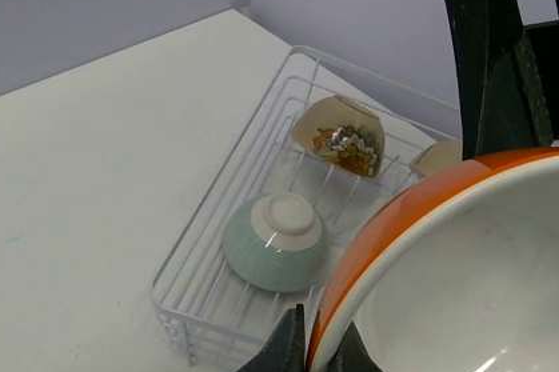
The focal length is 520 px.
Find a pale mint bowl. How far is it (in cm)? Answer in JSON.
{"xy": [274, 238], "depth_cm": 48.9}
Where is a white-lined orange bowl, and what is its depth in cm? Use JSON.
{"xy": [535, 291], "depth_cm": 16.7}
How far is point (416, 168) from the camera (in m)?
0.578
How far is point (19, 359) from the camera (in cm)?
42.6
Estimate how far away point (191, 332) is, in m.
0.484
